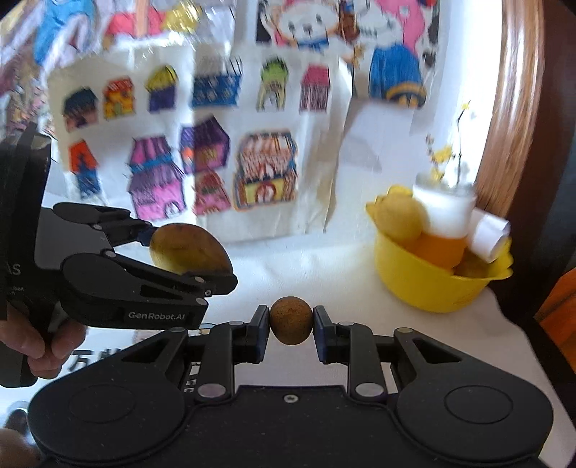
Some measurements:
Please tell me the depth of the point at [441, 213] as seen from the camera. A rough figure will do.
27 cm

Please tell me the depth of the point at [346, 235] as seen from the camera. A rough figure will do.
43 cm

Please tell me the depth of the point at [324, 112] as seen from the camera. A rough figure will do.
30 cm

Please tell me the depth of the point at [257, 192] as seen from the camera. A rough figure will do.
34 cm

